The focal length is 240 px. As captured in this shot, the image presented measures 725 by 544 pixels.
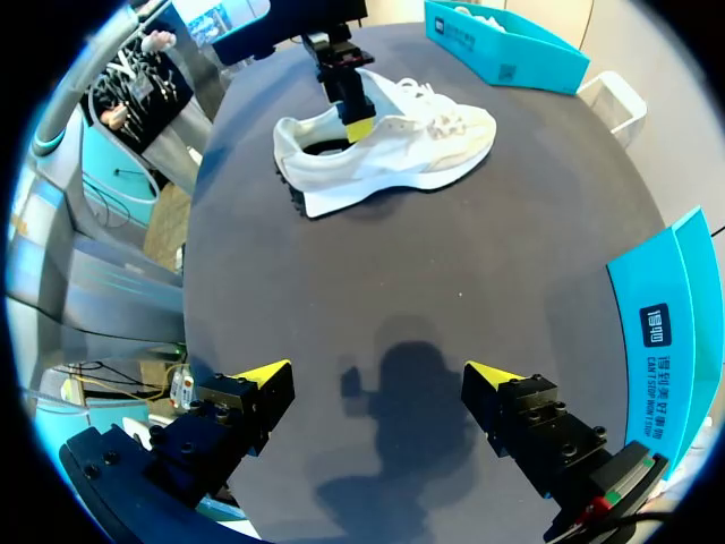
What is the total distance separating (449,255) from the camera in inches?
10.28

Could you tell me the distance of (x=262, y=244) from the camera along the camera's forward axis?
296 mm

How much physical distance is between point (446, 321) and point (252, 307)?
23.8 centimetres

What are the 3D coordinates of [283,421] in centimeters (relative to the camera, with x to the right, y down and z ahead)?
(-11.6, 17.3, 23.7)

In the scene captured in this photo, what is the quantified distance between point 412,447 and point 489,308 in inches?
6.98

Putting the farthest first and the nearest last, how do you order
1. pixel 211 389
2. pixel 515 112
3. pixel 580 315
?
pixel 515 112 > pixel 580 315 > pixel 211 389

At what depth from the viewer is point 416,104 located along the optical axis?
21.2 cm

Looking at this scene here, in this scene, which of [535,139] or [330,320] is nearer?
[330,320]

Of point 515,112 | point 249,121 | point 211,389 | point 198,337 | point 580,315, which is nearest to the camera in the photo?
point 211,389

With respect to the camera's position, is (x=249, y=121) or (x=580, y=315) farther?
(x=249, y=121)

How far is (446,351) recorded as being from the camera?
0.237 metres

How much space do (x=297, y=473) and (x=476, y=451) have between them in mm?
223

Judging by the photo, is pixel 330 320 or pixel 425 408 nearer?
pixel 425 408

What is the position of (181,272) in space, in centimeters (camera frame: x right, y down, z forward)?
(-88.2, -2.8, 80.1)

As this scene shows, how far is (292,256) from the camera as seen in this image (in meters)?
0.285

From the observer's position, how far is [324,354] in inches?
9.92

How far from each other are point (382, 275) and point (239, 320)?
19.7cm

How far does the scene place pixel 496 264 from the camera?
25.2 cm

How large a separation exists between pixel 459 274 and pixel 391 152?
151 mm

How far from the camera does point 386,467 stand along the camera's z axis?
21.1 cm

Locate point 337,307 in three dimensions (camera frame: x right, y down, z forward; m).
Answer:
(-0.047, 0.032, 0.263)

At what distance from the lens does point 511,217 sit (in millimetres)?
263

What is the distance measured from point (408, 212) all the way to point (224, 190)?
0.320 m
